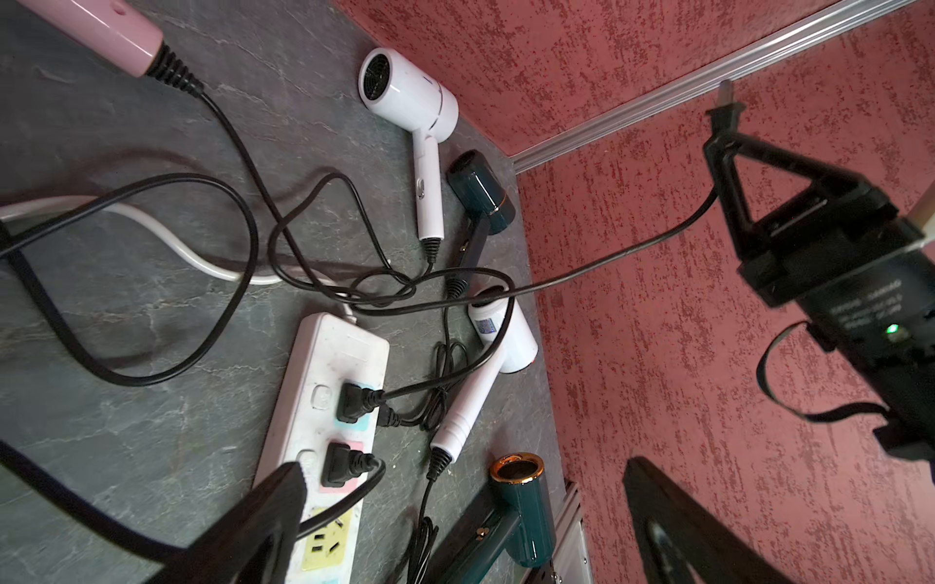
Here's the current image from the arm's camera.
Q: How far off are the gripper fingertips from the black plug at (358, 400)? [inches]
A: The gap is 7.0in.
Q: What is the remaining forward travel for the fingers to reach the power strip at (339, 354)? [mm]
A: Roughly 153mm.
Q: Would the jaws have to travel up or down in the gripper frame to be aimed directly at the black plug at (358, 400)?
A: Move the gripper down.
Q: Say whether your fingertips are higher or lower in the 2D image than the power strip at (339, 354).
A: In the 2D image, the fingertips appear lower than the power strip at (339, 354).
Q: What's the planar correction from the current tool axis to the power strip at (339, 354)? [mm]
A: Shift 101mm to the left and 75mm down.
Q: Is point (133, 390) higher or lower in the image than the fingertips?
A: In the image, point (133, 390) appears higher than the fingertips.
